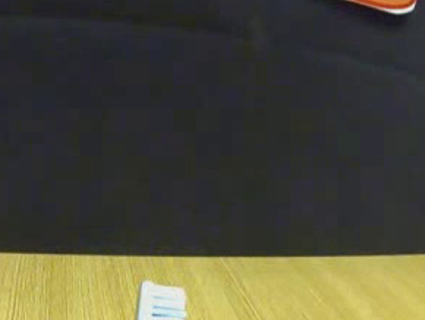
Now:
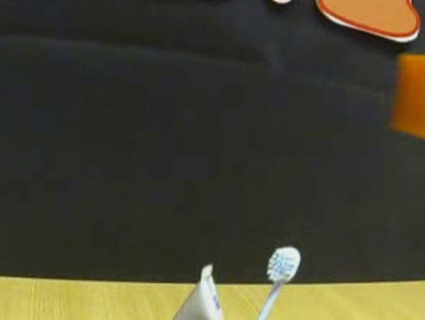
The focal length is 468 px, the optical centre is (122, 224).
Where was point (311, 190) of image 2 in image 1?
[301, 164]
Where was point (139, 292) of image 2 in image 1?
[124, 267]
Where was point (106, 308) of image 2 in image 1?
[88, 285]
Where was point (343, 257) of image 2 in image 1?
[335, 231]
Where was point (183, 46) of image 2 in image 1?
[161, 20]
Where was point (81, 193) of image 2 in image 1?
[60, 171]
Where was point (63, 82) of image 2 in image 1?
[37, 62]
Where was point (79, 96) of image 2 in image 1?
[54, 74]
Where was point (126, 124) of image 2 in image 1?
[103, 101]
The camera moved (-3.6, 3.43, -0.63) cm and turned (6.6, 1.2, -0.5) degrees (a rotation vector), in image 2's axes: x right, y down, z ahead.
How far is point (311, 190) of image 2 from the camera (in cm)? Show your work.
Same point in image 1: (301, 164)
Lens distortion: too large to triangulate
Estimated depth ≈ 59.5 cm
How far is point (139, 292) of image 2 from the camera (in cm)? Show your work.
Same point in image 1: (124, 267)
Lens distortion: too large to triangulate
Estimated depth ≈ 60.3 cm
